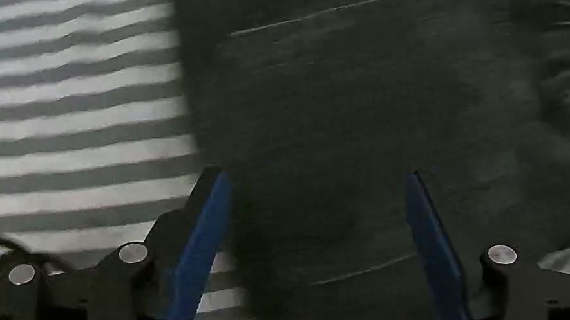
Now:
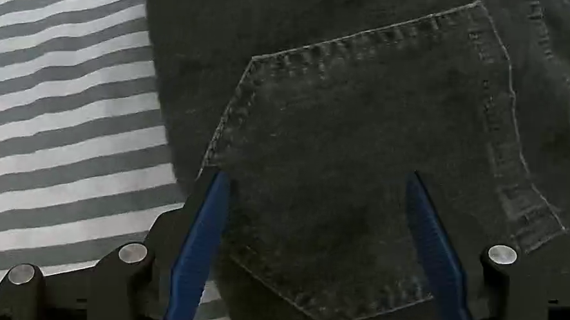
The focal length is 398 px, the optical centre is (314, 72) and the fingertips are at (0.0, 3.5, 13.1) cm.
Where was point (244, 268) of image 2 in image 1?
[250, 252]
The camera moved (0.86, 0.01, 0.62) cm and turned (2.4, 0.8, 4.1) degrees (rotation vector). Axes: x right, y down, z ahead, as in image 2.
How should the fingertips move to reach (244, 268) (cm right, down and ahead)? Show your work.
In image 1: (250, 252)
Lens distortion: too large to triangulate
Estimated depth ≈ 12.9 cm
Right of the camera ≈ -2.5 cm
Down from the camera ≈ 7.1 cm
From the fingertips = (right, down, depth) - fingertips = (-2.5, 7.1, 12.9) - (0.0, 3.5, 13.1) = (-2.5, 3.6, -0.2) cm
If I closed now, would that point be between the fingertips? no
